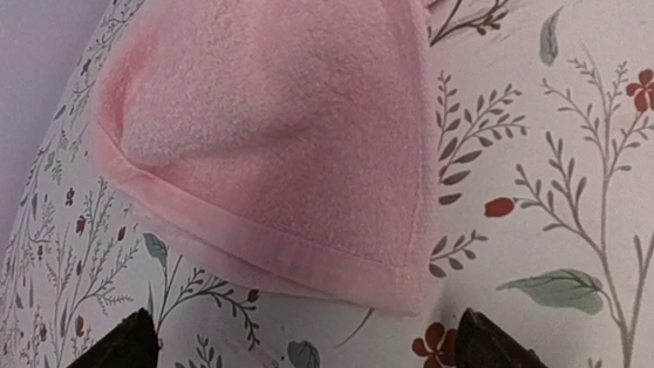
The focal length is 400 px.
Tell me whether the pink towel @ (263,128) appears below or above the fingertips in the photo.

above

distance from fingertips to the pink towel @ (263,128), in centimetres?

roughly 7.5cm

